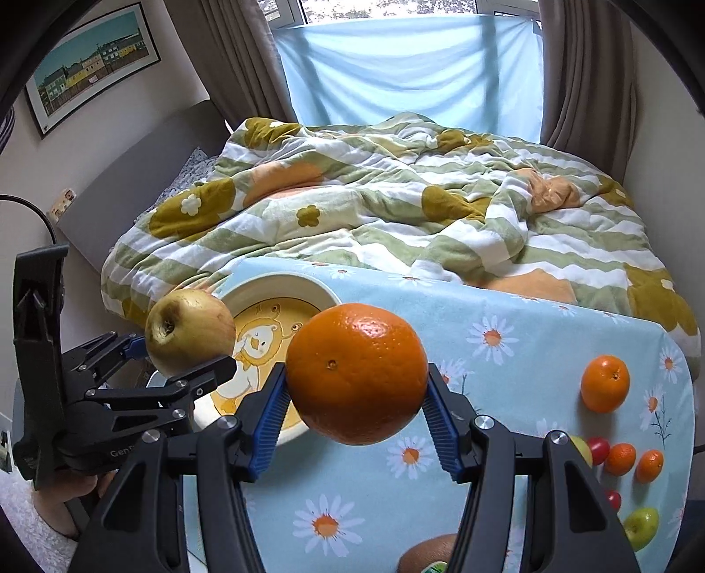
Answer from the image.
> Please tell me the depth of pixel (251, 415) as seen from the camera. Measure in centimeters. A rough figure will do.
That's 8 centimeters.
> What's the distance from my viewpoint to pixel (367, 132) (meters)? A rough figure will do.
0.96 meters.
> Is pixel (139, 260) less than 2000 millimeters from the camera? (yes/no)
yes
